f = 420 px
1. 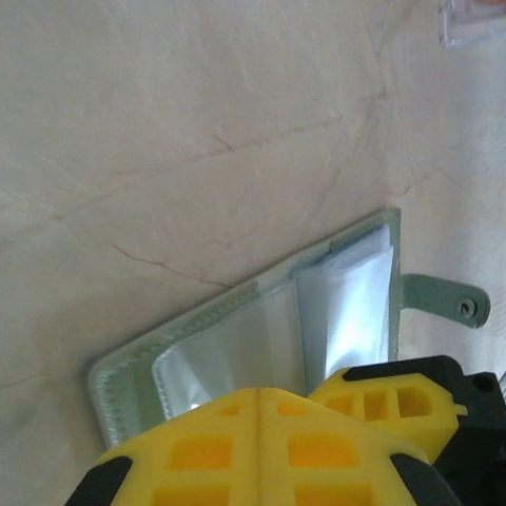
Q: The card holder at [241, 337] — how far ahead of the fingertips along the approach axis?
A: 4.3 centimetres
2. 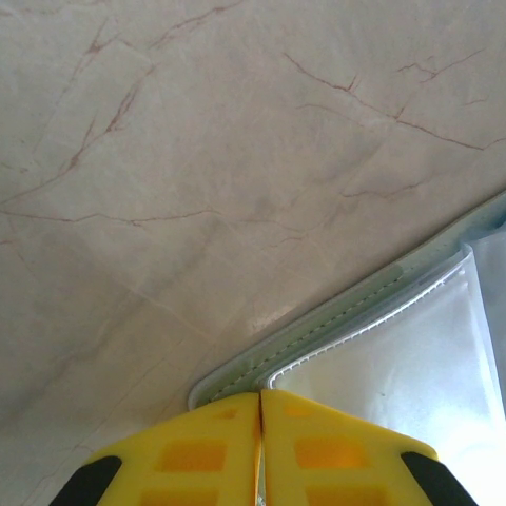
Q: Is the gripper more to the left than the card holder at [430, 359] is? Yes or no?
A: Yes
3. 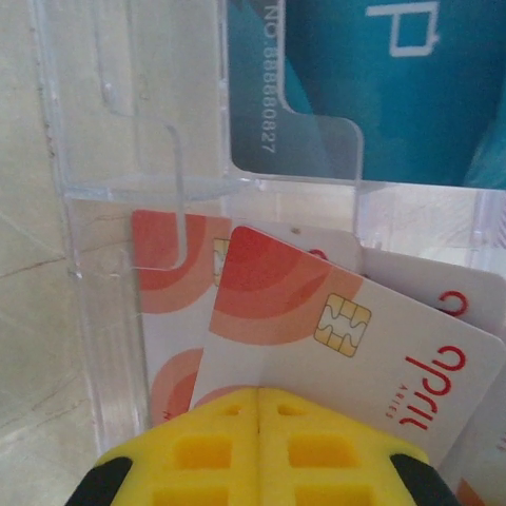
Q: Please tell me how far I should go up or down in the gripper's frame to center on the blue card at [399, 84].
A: 6.7 centimetres up
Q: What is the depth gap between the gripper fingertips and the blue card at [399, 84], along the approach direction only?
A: 1.4 centimetres
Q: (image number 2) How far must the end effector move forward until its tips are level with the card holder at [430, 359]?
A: 1.8 centimetres
